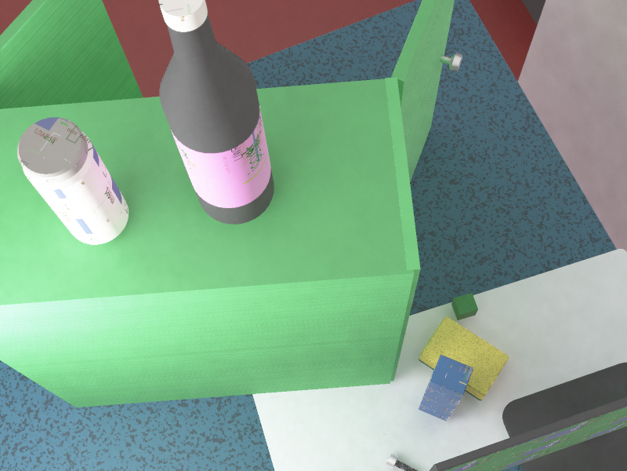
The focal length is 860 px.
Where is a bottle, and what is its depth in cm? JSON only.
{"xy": [215, 118], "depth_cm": 65.3}
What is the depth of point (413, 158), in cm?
130.1
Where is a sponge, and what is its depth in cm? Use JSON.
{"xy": [467, 353], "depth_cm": 124.2}
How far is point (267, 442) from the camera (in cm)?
124.4
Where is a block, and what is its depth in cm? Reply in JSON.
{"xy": [464, 306], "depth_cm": 127.5}
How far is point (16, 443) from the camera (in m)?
1.26
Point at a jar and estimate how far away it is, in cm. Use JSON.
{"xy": [73, 180], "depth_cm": 70.9}
